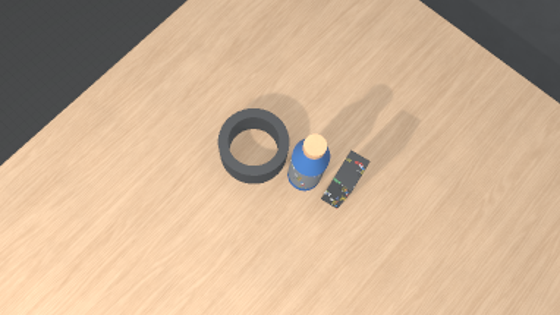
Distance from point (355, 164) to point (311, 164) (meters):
0.06 m
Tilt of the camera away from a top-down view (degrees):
18 degrees
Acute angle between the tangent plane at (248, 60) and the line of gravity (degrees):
90 degrees
